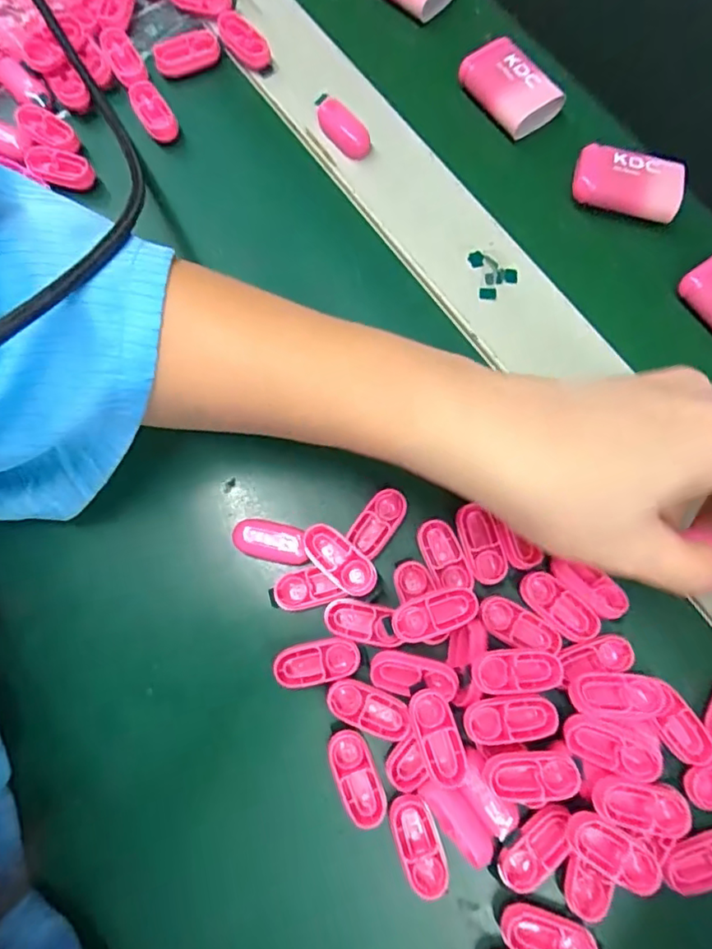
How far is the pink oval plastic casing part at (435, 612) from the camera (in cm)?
22.3
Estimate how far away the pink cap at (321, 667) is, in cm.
22.4
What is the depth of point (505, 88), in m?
0.289
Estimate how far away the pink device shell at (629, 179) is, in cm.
28.4
